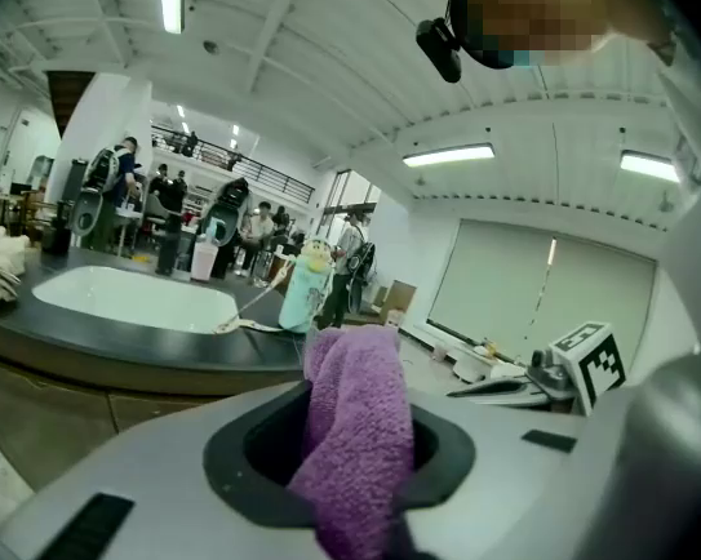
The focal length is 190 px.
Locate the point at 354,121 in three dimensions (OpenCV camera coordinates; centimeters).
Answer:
(9.9, -222.2, 235.4)

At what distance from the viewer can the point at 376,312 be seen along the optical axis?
13.999 feet

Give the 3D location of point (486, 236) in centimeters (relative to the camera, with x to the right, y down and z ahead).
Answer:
(253.4, -81.7, 330.3)

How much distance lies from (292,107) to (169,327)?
329.2 cm

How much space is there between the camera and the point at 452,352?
3093 mm

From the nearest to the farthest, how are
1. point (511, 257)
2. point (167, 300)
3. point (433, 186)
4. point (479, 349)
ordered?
point (167, 300) → point (479, 349) → point (511, 257) → point (433, 186)

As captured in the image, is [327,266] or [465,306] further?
[465,306]

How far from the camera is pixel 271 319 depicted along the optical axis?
0.432 metres

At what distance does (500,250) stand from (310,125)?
12.339 ft

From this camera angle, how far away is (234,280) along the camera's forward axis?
250.2 cm

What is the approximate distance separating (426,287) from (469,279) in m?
0.822

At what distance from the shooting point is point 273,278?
266.1cm

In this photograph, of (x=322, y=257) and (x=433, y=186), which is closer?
(x=322, y=257)

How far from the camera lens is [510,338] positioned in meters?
2.732

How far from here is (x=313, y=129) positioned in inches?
101.19

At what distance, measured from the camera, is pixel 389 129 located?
7.647 ft

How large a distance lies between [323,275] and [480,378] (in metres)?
3.148

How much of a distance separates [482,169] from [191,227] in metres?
4.008

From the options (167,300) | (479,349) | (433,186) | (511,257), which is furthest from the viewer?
(433,186)

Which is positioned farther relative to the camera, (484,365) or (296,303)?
(484,365)

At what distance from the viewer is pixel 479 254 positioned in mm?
3345

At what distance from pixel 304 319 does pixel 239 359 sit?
162 mm

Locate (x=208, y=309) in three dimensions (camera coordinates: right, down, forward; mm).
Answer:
(-307, 62, 359)
